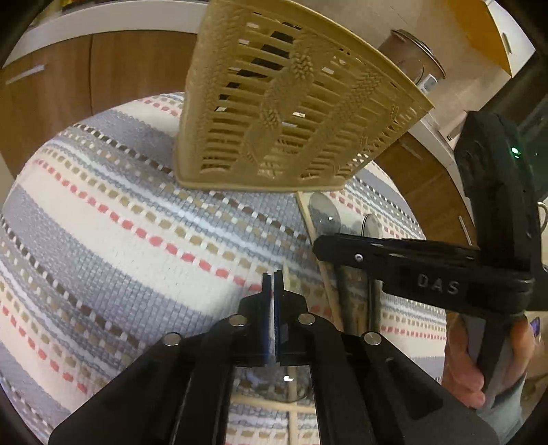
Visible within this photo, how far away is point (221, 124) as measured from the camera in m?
0.112

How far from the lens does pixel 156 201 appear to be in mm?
142

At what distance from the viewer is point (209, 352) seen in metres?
0.062

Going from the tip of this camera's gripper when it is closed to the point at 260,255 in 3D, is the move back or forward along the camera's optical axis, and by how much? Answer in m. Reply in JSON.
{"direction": "forward", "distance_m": 0.030}

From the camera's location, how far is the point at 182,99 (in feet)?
0.647

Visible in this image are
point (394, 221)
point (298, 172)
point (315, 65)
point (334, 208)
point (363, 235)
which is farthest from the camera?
point (394, 221)

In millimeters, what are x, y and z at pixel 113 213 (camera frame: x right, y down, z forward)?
(-118, -10, 122)

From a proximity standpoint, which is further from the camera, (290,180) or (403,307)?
(403,307)

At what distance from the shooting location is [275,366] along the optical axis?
126 millimetres

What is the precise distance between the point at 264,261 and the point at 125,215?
11.2 centimetres

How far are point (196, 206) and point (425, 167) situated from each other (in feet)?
2.538

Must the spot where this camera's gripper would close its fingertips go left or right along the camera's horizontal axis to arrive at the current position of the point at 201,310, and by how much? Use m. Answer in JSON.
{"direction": "left", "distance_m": 0.047}

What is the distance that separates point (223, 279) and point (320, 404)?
4.32 inches

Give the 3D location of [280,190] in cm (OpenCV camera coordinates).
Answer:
(0.6, -3.3, 19.2)

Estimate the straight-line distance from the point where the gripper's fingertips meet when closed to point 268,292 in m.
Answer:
0.027

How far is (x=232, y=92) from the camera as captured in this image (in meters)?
0.093

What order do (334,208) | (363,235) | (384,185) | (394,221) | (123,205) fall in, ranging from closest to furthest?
(123,205) < (363,235) < (334,208) < (394,221) < (384,185)

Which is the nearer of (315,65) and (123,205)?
(315,65)

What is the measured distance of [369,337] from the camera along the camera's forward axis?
0.066 meters

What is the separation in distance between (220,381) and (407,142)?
25.67 inches

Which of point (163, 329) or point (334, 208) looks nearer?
point (163, 329)

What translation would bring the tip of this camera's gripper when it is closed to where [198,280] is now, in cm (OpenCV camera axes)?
(-5.0, 0.1, 0.2)

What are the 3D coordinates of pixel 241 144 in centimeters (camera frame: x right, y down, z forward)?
(-2.1, -5.4, 13.2)

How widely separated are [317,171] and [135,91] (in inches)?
13.56

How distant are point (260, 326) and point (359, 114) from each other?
0.462ft

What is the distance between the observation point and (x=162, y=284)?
0.120 meters

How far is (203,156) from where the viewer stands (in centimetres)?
13.5
